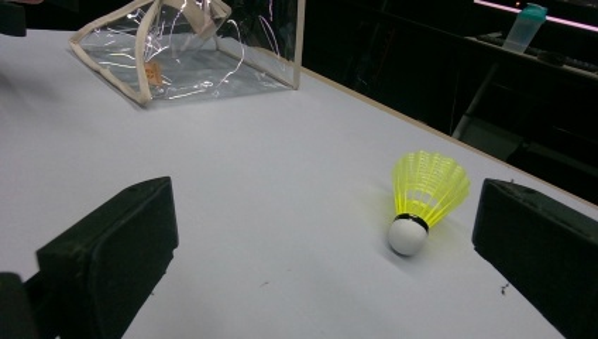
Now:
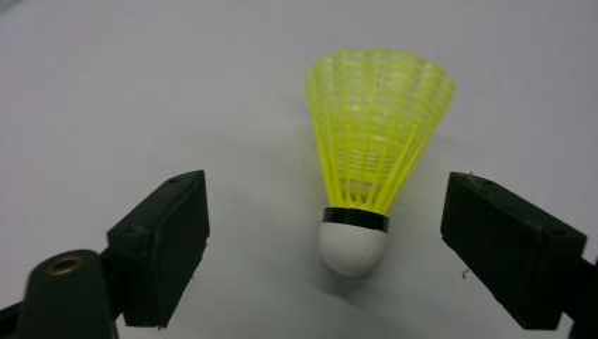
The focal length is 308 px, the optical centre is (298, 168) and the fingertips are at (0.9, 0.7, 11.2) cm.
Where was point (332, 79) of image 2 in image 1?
[412, 161]
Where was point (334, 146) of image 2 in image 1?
[407, 188]
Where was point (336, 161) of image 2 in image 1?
[407, 195]
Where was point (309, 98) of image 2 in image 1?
[396, 169]
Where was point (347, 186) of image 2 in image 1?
[411, 206]
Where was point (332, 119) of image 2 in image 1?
[409, 177]
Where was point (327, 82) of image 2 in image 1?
[409, 163]
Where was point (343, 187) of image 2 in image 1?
[408, 206]
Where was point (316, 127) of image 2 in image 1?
[398, 182]
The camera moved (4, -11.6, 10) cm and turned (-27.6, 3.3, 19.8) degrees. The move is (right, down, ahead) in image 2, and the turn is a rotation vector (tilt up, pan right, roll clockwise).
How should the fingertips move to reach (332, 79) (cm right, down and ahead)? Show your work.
Same point in image 1: (412, 161)
Lens distortion: small
Without the rotation = (412, 161) rotated by (27.6, -3.3, -19.8) degrees = (371, -41)
Disparity in y = -41 - 79 = -120 px
Pixels from centre = -41 - 168 = -209 px
Depth = (focal length × move down - pixels from centre × move ahead) / disparity = (308 × (-11.6) - (-209) × 10) / (-120) = (-3572.8 - (-2090)) / (-120) = -1482.8 / (-120) = 12.4 cm
Right of the camera = (x - centre x) × depth / focal length = (332 - 298) × 12.4 / 308 = 1.4 cm
Down from the camera = (y - centre y) × depth / focal length = (79 - 168) × 12.4 / 308 = -3.6 cm
From the fingertips = (right, down, depth) - fingertips = (1.4, -3.6, 12.4) - (0.9, 0.7, 11.2) = (0.5, -4.3, 1.2) cm
Between the fingers? no
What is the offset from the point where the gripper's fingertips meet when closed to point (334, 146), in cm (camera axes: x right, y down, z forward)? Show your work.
Same point in image 1: (407, 188)
Lens distortion: small
Without the rotation = (407, 188) rotated by (27.6, -3.3, -19.8) degrees = (372, -5)
Disparity in y = -5 - 146 = -151 px
Pixels from centre = -5 - 168 = -173 px
Depth = (focal length × move down - pixels from centre × move ahead) / disparity = (308 × (-11.6) - (-173) × 10) / (-151) = (-3572.8 - (-1730)) / (-151) = -1842.8 / (-151) = 12.2 cm
Right of the camera = (x - centre x) × depth / focal length = (334 - 298) × 12.2 / 308 = 1.4 cm
Down from the camera = (y - centre y) × depth / focal length = (146 - 168) × 12.2 / 308 = -0.9 cm
From the fingertips = (right, down, depth) - fingertips = (1.4, -0.9, 12.2) - (0.9, 0.7, 11.2) = (0.5, -1.6, 1.0) cm
Between the fingers? maybe
